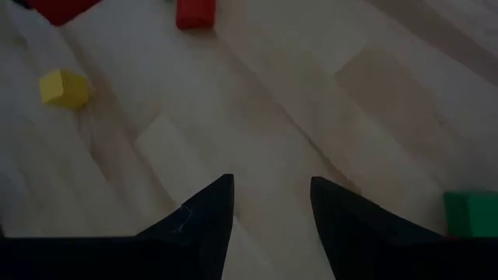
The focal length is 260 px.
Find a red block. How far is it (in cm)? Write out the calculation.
Position in the image: (194, 14)
Edges: (176, 15), (215, 15)
Size in the image = 215 − 176 = 39 px
Actual size ≈ 3.7 cm
Depth = focal length × actual size ÷ size in the image = 260 × 3.7 ÷ 39 = 24.7 cm
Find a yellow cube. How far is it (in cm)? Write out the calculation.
Position in the image: (64, 88)
Edges: (60, 107), (68, 71)
Size in the image = √((68 − 60)² + (107 − 71)²) = 37 px
Actual size ≈ 3.9 cm
Depth = focal length × actual size ÷ size in the image = 260 × 3.9 ÷ 37 = 27.4 cm
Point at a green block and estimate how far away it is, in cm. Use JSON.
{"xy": [469, 214], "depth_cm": 15.4}
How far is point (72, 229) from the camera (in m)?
0.27
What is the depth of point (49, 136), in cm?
29.2
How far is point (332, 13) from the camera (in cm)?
22.1
